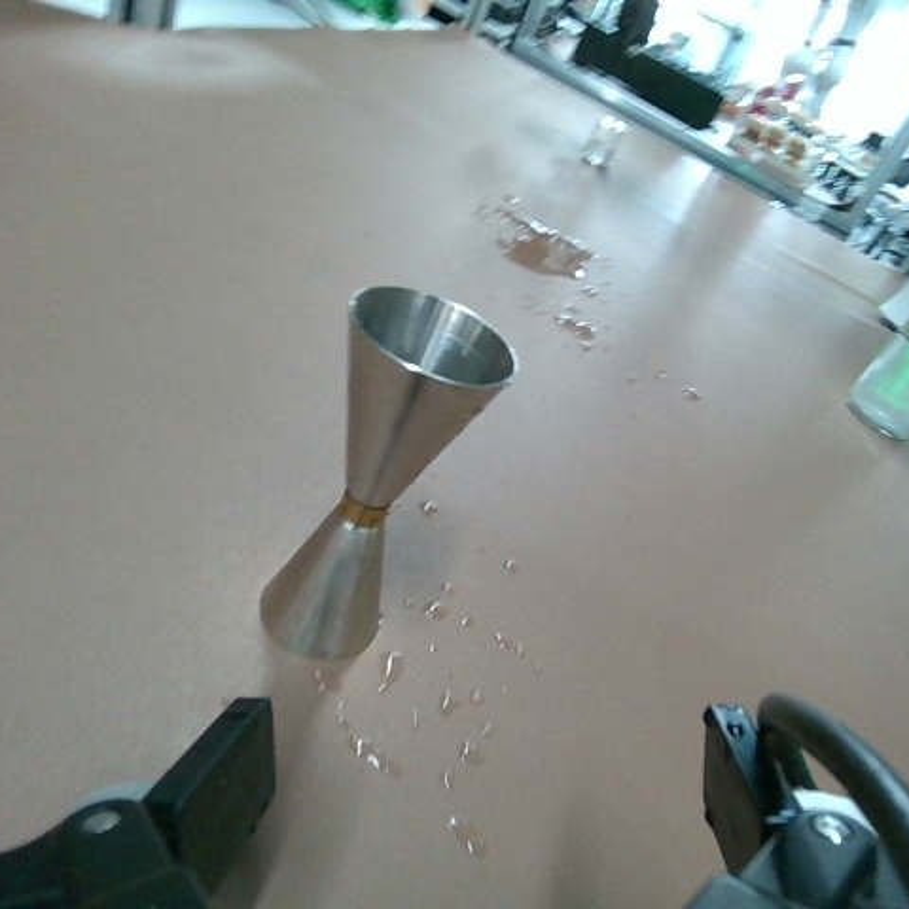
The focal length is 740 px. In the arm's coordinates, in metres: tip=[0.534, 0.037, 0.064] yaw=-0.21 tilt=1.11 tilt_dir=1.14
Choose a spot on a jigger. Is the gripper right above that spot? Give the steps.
Jigger: at (402, 425)
Spot straight below the gripper: (397, 882)
Error right in the image ≈ -0.040 m
Error up in the image ≈ 0.063 m
Image right, in the arm's axes = (cos(yaw), sin(yaw)) = (cos(-0.21), sin(-0.21)) = (0.978, -0.208)
Image up, in the arm's axes = (-sin(yaw), cos(yaw)) = (0.208, 0.978)
Move = error right · image right + error up · image up = -0.040 · (0.978, -0.208) + 0.063 · (0.208, 0.978) = (-0.026, 0.070) m
New position = tip + move = (0.534, 0.037) + (-0.026, 0.070) = (0.508, 0.107) m
Length of the move = √((-0.026)² + 0.070²) = 0.075 m
Lined up (within 0.02 m)? 0.075 ≥ 0.02, so no
